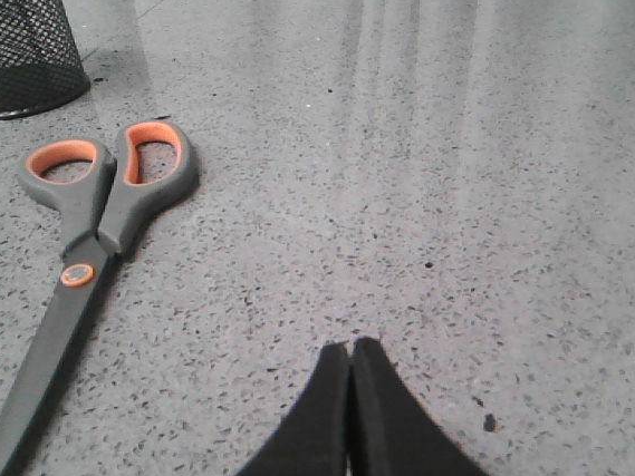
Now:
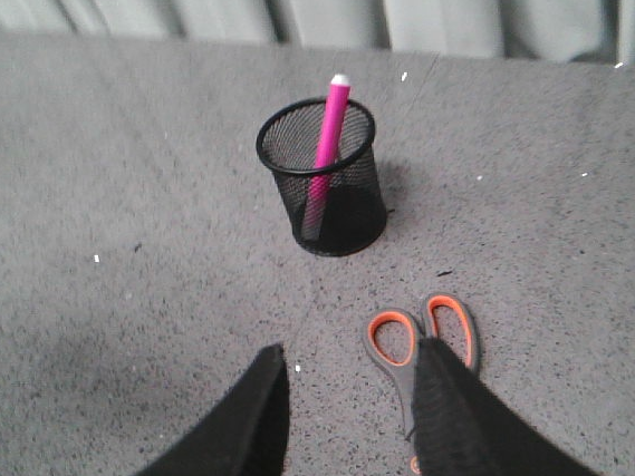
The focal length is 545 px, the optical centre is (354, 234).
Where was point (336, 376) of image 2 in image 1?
out of view
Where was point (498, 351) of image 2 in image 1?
[224, 170]
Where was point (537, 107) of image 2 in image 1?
[285, 11]
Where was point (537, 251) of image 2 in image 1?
[280, 94]
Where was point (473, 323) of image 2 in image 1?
[193, 152]
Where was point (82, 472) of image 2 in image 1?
out of view
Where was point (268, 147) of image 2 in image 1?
out of view
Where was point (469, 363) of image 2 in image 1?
[175, 170]
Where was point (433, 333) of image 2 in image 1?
[129, 153]
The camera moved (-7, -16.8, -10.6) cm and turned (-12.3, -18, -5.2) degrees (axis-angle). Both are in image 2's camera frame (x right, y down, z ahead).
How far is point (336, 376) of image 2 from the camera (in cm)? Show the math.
Same point in image 1: out of view, so can't triangulate
Estimated depth ≈ 37.0 cm
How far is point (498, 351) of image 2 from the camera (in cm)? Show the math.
Same point in image 1: (224, 170)
Lens distortion: small
With the camera's turn undone = (224, 170) rotated by (12.3, 18, 5.2) degrees = (408, 44)
Parallax in y = 44 − 351 = -307 px
Pixels from centre = 44 − 234 = -190 px
Depth = (focal length × move down − pixels from centre × move ahead) ÷ parallax = (545 × (-16.8) − (-190) × (-10.6)) ÷ (-307) = (-9156 − 2014) ÷ (-307) = -11170 ÷ (-307) = 36.4 cm
